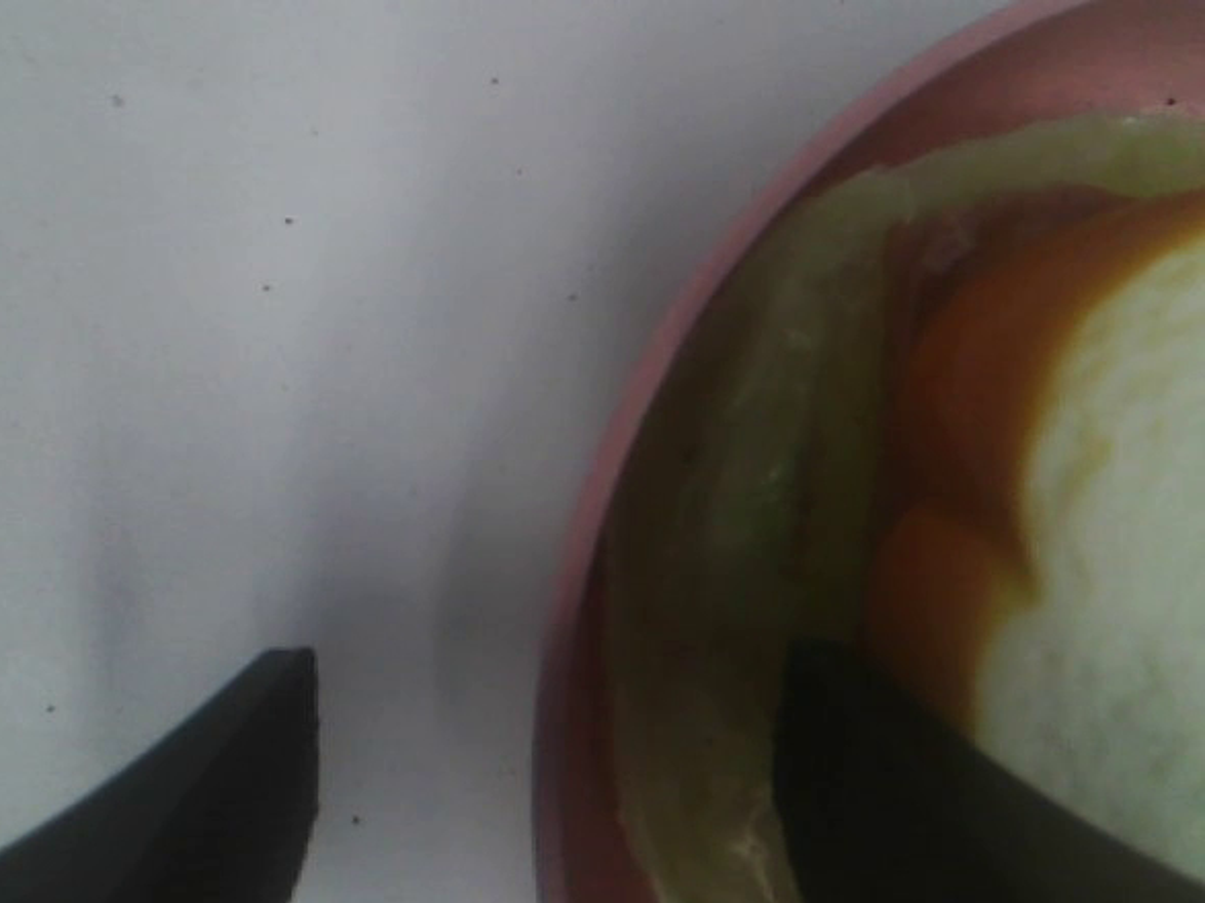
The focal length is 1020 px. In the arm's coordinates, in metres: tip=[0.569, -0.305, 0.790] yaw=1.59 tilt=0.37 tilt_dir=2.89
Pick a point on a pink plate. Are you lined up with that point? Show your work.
Pink plate: at (579, 678)
Where the gripper would land: (518, 655)
Offset right in the picture: about 0.005 m
Offset up in the picture: about 0.002 m
Picture right, in the arm's axes = (cos(yaw), sin(yaw)) = (cos(1.59), sin(1.59)) = (-0.019, 1.000)
Picture up, in the arm's axes = (-sin(yaw), cos(yaw)) = (-1.000, -0.019)
Move = offset right * picture right + offset up * picture up = 0.005 * (-0.019, 1.000) + 0.002 * (-1.000, -0.019) = (-0.002, 0.005) m
Target = tip + move = (0.569, -0.305) + (-0.002, 0.005) = (0.567, -0.300) m
Length of the move = sqrt((-0.002)^2 + 0.005^2) = 0.005 m
Lined up (within 0.02 m)? 0.005 < 0.02, so yes
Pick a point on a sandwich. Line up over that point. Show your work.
Sandwich: at (1123, 616)
Where the gripper would land: (518, 655)
Offset right in the picture: about 0.057 m
Offset up in the picture: about 0.015 m
Picture right, in the arm's axes = (cos(yaw), sin(yaw)) = (cos(1.59), sin(1.59)) = (-0.019, 1.000)
Picture up, in the arm's axes = (-sin(yaw), cos(yaw)) = (-1.000, -0.019)
Move = offset right * picture right + offset up * picture up = 0.057 * (-0.019, 1.000) + 0.015 * (-1.000, -0.019) = (-0.016, 0.057) m
Target = tip + move = (0.569, -0.305) + (-0.016, 0.057) = (0.553, -0.248) m
Length of the move = sqrt((-0.016)^2 + 0.057^2) = 0.059 m
Lined up before moving (within 0.02 m)? 0.059 >= 0.02, so no
